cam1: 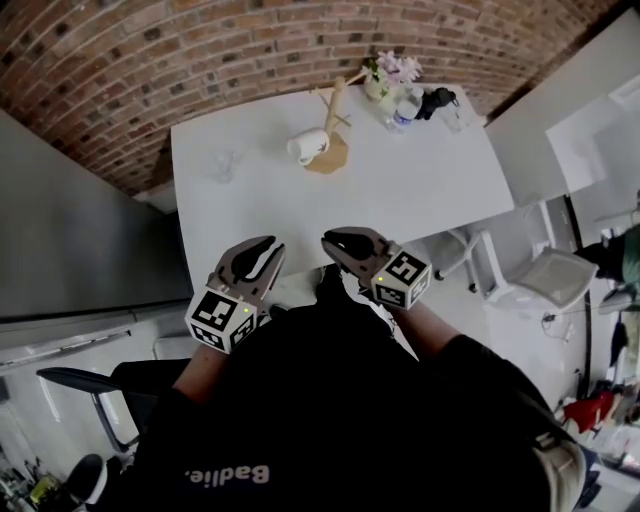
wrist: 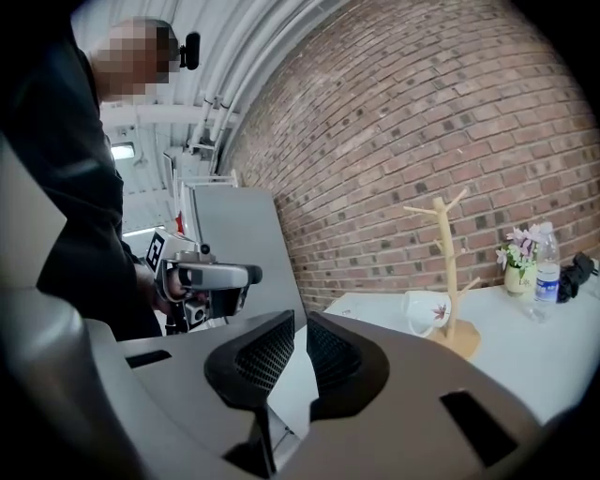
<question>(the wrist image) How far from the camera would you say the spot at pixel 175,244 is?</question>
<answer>17.2 centimetres</answer>
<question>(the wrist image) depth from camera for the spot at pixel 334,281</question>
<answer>80.0 centimetres</answer>
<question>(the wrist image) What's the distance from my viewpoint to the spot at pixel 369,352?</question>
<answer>5.1 centimetres</answer>
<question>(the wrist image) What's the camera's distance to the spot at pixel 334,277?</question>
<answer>79.4 centimetres</answer>
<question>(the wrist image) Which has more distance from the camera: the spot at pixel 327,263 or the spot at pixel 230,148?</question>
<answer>the spot at pixel 230,148</answer>
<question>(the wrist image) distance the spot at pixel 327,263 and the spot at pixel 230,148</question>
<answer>191.3 centimetres</answer>
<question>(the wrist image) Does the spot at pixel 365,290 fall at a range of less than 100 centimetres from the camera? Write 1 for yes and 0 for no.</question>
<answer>1</answer>
